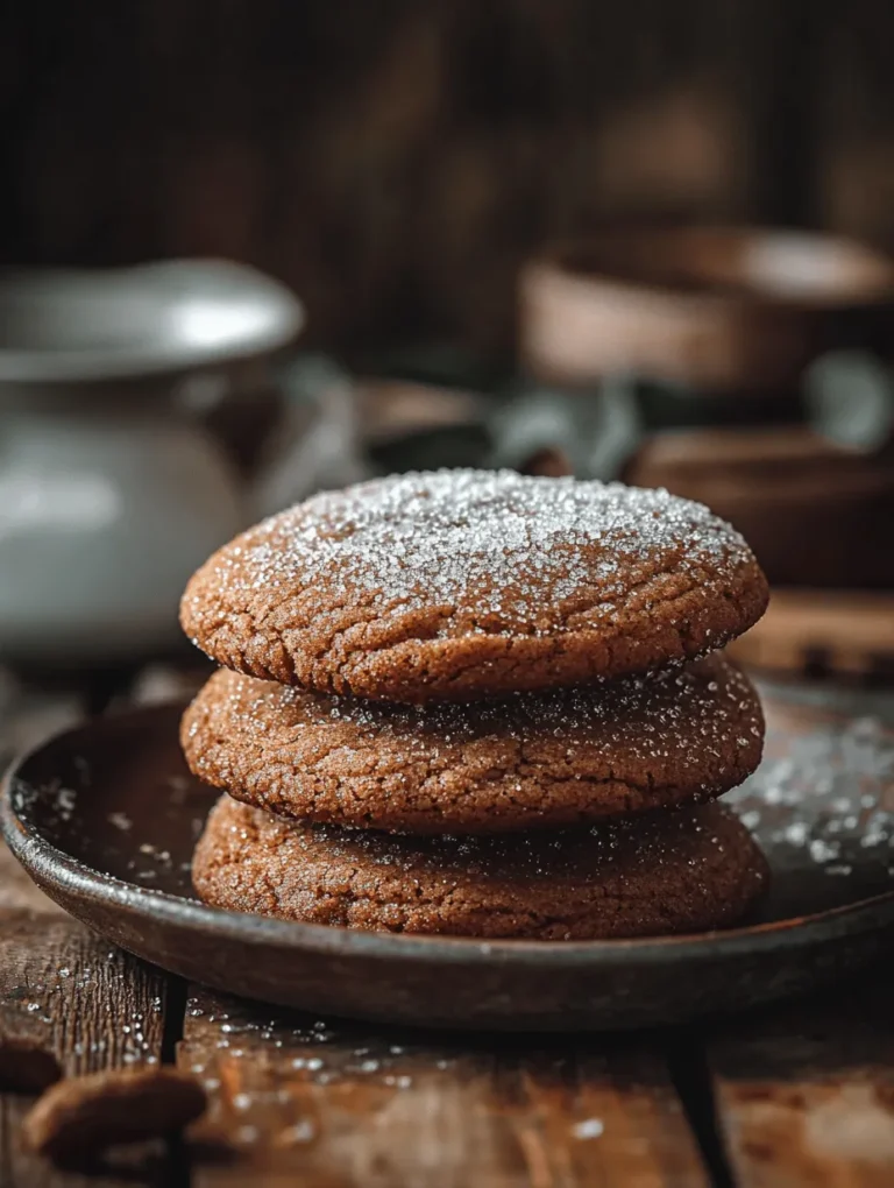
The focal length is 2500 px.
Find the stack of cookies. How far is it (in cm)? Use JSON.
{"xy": [480, 713], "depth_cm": 34.2}
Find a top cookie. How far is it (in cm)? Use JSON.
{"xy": [475, 585], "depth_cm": 33.5}
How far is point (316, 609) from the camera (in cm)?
33.7
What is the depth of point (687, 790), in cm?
34.0
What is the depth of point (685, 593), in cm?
33.9
